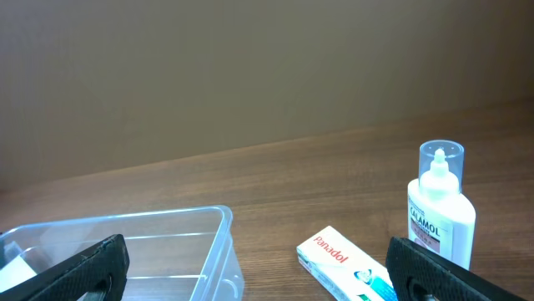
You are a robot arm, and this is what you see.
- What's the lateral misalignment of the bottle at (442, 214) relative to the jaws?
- right: 14.0 cm
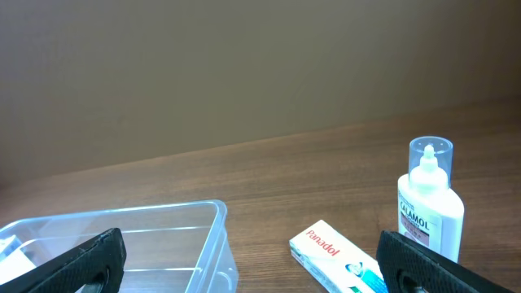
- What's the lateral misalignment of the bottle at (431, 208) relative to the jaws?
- right: 14.0 cm
